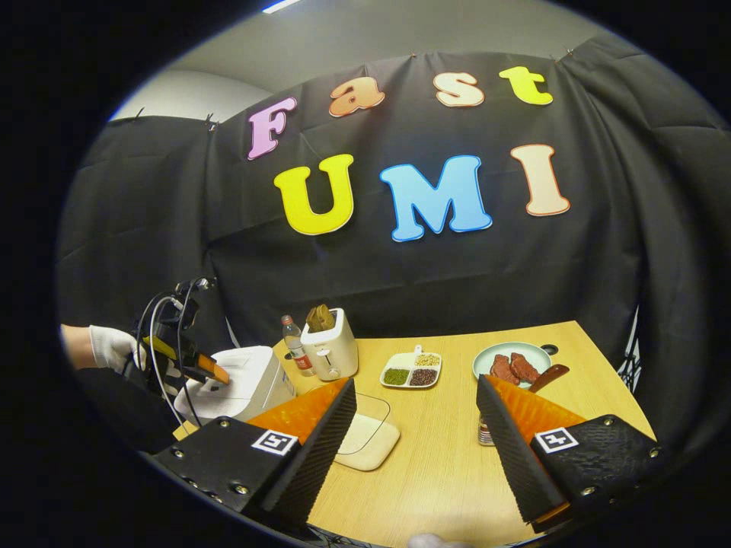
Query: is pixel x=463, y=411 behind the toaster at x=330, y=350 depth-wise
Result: no
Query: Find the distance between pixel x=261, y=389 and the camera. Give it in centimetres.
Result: 42.2 cm
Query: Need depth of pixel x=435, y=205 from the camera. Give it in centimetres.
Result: 75.0 cm
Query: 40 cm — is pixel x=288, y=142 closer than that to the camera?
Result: no
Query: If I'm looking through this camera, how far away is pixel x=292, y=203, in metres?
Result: 0.885 m
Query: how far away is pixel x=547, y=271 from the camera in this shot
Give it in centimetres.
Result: 67.8 cm
